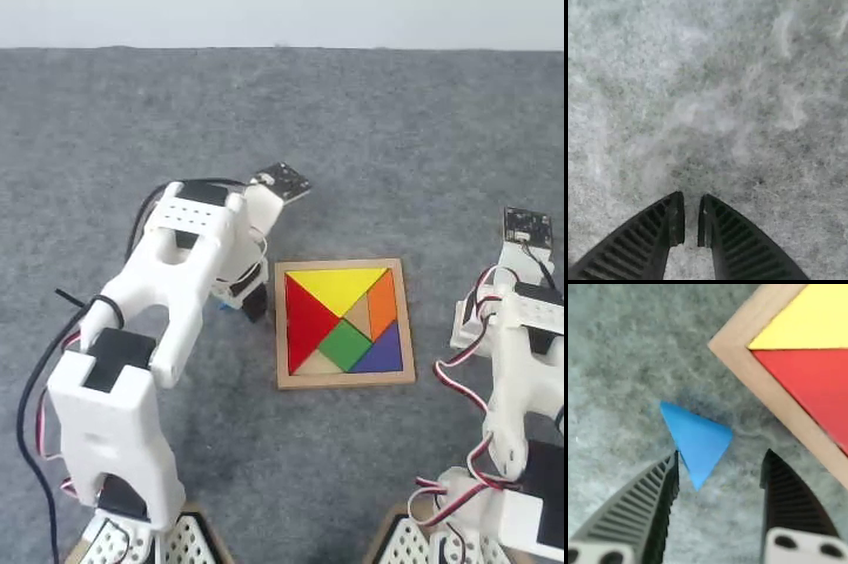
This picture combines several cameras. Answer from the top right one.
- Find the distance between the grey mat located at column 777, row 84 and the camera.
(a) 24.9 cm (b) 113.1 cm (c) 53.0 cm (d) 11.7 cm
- (d) 11.7 cm
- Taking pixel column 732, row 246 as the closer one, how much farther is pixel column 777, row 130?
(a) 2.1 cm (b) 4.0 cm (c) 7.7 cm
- (a) 2.1 cm
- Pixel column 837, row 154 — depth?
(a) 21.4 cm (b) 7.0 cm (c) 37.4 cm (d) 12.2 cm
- (d) 12.2 cm
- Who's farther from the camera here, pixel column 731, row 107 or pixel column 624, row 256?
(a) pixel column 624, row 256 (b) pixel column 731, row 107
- (b) pixel column 731, row 107
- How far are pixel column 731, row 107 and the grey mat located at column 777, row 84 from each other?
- 1.7 cm
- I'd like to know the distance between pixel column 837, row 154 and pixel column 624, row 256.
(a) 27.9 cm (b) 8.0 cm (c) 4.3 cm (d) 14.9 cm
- (b) 8.0 cm
